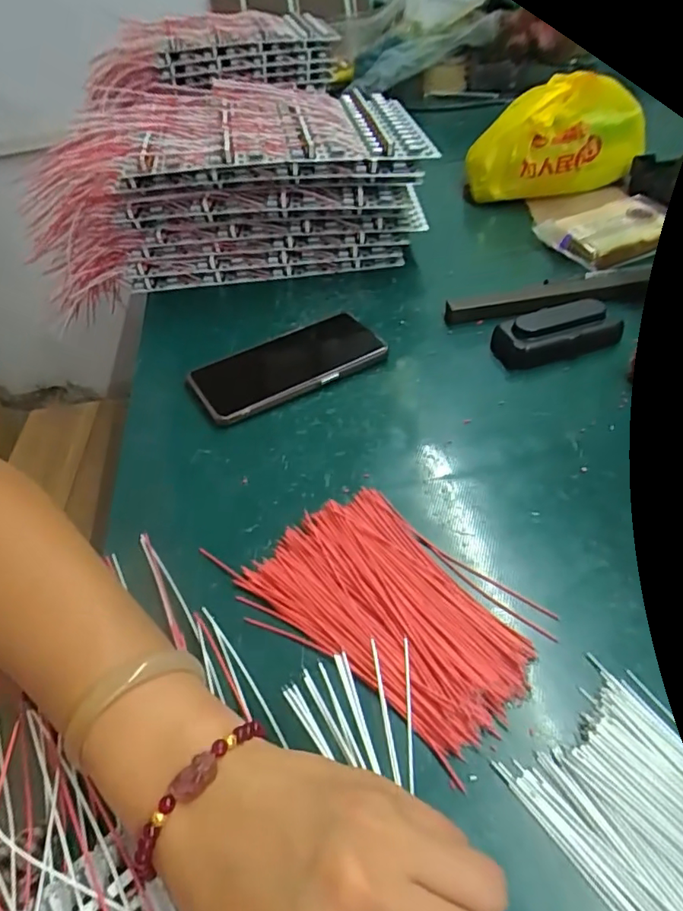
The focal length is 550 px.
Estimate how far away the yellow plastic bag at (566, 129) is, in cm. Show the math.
Edges: (466, 154), (645, 130)
Real size: about 21.7 cm
Size in the image = sqrt((645 - 466)^2 + (154 - 130)^2) = 181 px
Distance from the camera = focal length * real size / size in the image = 550 * 21.7 / 181 = 65.9 cm
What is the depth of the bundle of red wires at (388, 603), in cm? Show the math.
Edges: (200, 549), (460, 754)
Real size: about 19.0 cm
Size in the image = sqrt((460 - 200)^2 + (754 - 549)^2) = 331 px
Distance from the camera = focal length * real size / size in the image = 550 * 19.0 / 331 = 31.6 cm
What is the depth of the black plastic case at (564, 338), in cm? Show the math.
Edges: (491, 352), (621, 320)
Real size: about 11.5 cm
Size in the image = sqrt((621 - 491)^2 + (352 - 320)^2) = 134 px
Distance from the camera = focal length * real size / size in the image = 550 * 11.5 / 134 = 47.2 cm
